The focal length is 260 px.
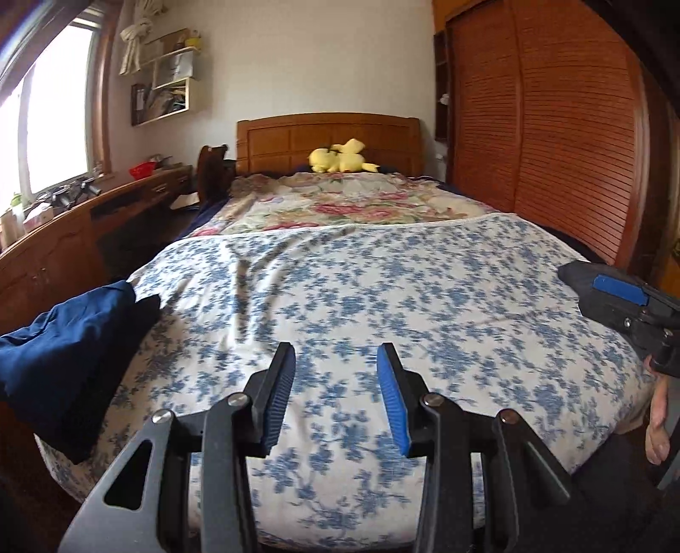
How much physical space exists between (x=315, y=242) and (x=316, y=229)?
105mm

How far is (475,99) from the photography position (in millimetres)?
1173

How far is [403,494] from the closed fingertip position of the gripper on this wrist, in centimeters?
18.8

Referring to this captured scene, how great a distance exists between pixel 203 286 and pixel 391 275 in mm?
439

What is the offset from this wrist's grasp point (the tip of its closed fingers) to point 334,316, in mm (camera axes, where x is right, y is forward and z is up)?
(-6, 334, -25)

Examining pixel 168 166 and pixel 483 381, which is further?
pixel 168 166

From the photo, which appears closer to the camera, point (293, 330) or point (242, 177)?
point (293, 330)

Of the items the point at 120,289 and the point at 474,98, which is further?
the point at 474,98

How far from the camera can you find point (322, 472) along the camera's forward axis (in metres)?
0.206

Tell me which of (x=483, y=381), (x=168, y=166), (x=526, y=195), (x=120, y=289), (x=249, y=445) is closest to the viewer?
(x=249, y=445)

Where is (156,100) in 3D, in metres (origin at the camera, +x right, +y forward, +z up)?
(-1.411, 1.275, 1.419)

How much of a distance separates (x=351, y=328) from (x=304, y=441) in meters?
0.222

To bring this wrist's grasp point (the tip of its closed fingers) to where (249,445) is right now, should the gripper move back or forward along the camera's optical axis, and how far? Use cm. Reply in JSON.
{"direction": "back", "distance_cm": 6.5}

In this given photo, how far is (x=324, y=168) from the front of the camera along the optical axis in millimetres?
1652

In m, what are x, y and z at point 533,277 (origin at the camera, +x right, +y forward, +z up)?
(0.522, 0.557, 0.014)

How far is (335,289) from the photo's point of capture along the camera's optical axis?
1.801 ft

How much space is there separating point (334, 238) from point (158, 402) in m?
0.651

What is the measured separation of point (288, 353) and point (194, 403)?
25.8 centimetres

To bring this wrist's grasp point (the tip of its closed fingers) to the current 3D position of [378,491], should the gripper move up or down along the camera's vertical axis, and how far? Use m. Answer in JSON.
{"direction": "down", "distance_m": 0.165}

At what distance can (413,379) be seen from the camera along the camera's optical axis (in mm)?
94

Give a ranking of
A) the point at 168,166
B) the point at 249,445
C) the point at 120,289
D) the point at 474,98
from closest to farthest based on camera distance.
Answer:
1. the point at 249,445
2. the point at 120,289
3. the point at 474,98
4. the point at 168,166

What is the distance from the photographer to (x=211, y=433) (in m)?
0.061

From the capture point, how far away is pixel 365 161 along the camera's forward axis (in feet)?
5.628

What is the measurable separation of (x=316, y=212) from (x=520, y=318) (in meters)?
0.868

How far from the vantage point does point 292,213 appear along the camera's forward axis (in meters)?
1.078

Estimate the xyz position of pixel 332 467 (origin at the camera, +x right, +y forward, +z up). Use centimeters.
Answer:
(-0.5, 21.2, -18.3)

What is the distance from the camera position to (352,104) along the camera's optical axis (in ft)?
5.649
